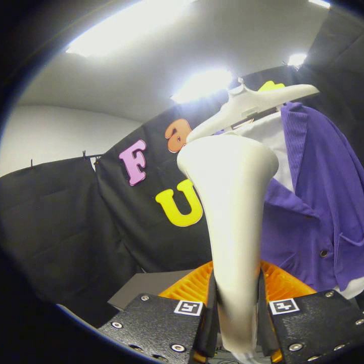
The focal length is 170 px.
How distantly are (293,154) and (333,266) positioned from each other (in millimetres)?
299

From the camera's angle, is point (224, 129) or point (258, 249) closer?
point (258, 249)

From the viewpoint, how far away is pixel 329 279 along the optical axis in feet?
0.627

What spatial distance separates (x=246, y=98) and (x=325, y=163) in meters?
0.244

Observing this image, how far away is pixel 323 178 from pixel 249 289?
0.892 ft

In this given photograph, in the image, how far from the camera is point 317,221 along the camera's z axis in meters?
0.224

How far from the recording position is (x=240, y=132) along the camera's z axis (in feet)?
1.053

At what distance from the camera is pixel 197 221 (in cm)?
96.4

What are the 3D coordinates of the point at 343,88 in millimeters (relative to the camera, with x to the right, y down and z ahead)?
(767, -620, 409)

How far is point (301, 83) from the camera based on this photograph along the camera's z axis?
0.626m

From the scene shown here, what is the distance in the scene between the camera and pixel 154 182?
1.082 m

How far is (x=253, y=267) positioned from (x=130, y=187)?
3.713ft

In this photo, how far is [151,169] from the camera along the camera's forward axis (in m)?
1.093

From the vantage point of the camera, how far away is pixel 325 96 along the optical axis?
566 millimetres

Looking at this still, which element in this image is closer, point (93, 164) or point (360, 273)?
point (360, 273)

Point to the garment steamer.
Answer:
(233, 212)

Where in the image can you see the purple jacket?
(326, 202)

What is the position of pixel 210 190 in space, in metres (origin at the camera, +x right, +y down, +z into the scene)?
(0.019, 0.007, 0.114)

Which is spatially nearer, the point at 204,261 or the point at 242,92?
the point at 242,92
